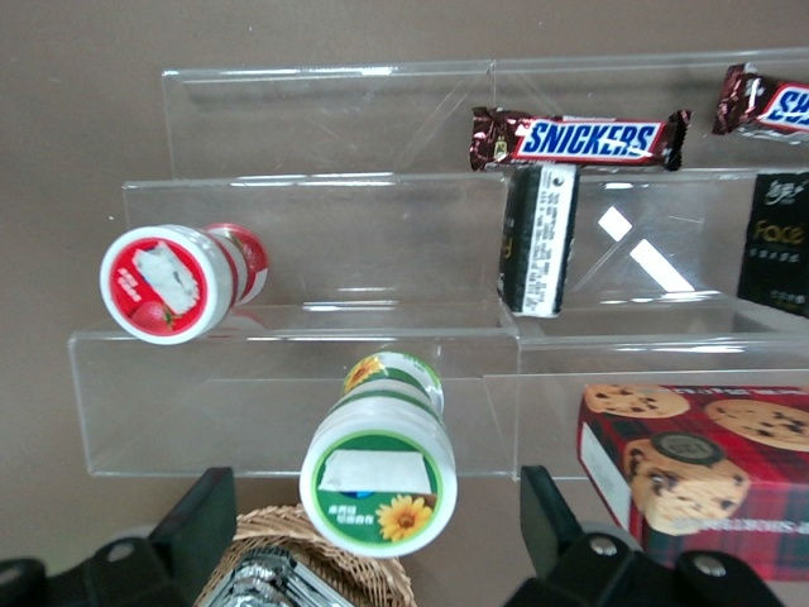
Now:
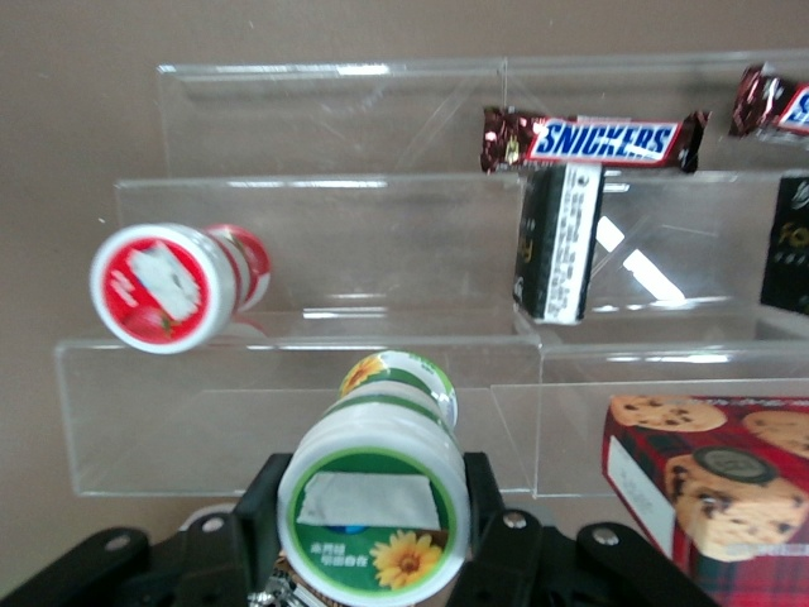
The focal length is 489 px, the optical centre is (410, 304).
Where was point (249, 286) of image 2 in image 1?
[247, 281]
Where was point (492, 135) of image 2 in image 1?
[481, 135]
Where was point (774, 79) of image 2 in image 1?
[755, 78]
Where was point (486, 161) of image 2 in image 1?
[475, 159]
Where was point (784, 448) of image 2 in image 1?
[737, 433]
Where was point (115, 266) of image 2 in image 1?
[121, 264]
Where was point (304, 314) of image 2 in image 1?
[302, 307]
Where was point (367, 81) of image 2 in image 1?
[361, 83]
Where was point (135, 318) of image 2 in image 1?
[140, 311]
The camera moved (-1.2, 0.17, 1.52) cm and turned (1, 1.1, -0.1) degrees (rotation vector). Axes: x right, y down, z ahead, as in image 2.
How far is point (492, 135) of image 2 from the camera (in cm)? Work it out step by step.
In image 1: (481, 135)
Lens distortion: small
Without the rotation = (481, 135) rotated by (-1, -1.1, 0.1) degrees = (471, 145)
Shift in x = 471 − 492 = -21 px
Pixels from centre = 471 − 410 = 61 px
Depth = (focal length × move right − pixels from centre × move ahead) / shift = (489 × (-1.2) − 61 × 1.52) / (-21) = (-586.8 − 92.72) / (-21) = -679.52 / (-21) = 32.4 cm
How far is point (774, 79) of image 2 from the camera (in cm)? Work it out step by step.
In image 1: (755, 78)
Lens distortion: small
Without the rotation = (755, 78) rotated by (-1, -1.1, 0.1) degrees = (739, 92)
Shift in x = 739 − 774 = -35 px
Pixels from centre = 739 − 410 = 329 px
Depth = (focal length × move right − pixels from centre × move ahead) / shift = (489 × (-1.2) − 329 × 1.52) / (-35) = (-586.8 − 500.08) / (-35) = -1086.88 / (-35) = 31.1 cm
